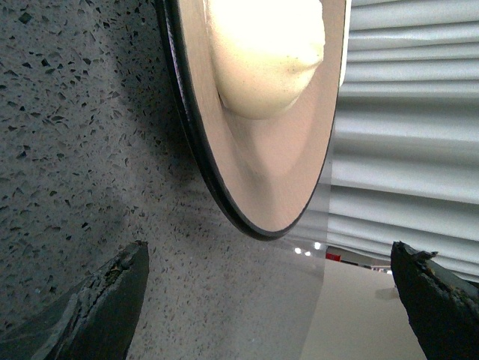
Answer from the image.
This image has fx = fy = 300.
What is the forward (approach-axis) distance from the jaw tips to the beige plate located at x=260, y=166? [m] That'd be 0.069 m.
